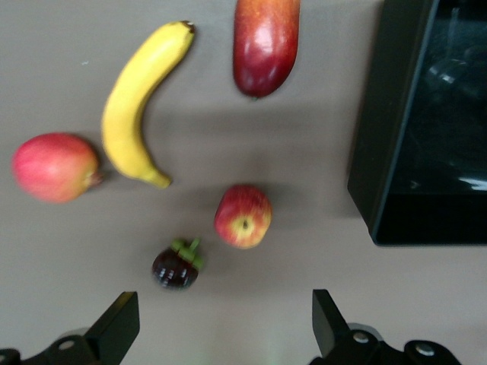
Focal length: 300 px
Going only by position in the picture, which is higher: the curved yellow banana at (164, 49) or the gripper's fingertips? the curved yellow banana at (164, 49)
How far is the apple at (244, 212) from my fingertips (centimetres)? 17.6
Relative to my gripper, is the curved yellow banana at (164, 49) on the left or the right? left
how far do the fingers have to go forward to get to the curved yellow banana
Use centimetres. 14.4
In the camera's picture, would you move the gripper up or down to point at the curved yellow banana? up
